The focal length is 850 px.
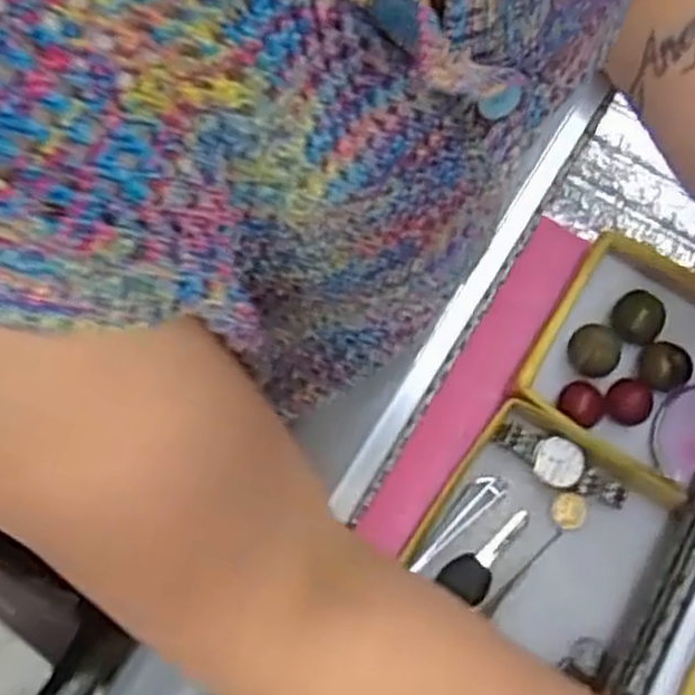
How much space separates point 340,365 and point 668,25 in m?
0.233

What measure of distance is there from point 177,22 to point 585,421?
1.178 feet

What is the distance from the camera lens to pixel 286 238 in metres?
0.249

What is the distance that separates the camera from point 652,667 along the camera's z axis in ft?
1.271

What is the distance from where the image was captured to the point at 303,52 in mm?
217

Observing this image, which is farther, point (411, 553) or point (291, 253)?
point (411, 553)

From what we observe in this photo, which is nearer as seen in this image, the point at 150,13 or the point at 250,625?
the point at 150,13

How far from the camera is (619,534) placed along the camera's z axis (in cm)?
47.5

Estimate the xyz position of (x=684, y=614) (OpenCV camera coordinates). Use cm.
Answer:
(15.1, 11.9, 39.0)

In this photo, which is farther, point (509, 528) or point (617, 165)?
point (617, 165)

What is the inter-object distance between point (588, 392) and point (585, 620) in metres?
0.120

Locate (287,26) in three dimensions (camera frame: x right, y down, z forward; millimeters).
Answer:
(-15, -81, 210)

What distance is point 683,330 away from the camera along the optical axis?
0.522 meters

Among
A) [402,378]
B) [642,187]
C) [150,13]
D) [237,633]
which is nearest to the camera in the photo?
[150,13]

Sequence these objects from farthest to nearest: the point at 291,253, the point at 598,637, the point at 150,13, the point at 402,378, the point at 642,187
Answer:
the point at 642,187
the point at 598,637
the point at 402,378
the point at 291,253
the point at 150,13

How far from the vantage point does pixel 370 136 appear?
24.9 cm

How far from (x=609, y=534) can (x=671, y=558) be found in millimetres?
46

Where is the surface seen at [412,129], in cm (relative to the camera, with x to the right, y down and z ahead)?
(2.1, -6.9, 26.6)

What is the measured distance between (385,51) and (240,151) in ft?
0.195

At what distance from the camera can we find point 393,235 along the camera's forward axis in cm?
27.5

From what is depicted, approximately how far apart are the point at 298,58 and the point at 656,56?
26.6 cm

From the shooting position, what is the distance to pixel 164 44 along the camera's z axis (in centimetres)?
18.3

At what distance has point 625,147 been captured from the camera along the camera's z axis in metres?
0.558
